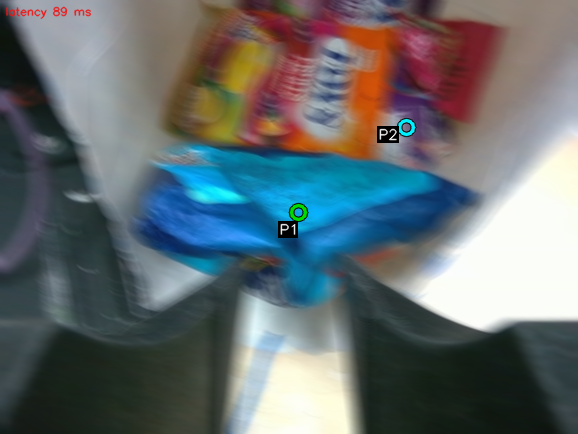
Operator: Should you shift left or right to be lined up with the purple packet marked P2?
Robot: Right.
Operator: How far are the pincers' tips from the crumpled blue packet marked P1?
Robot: 2.7cm.
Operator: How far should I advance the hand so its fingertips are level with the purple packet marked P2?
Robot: 15.6cm.
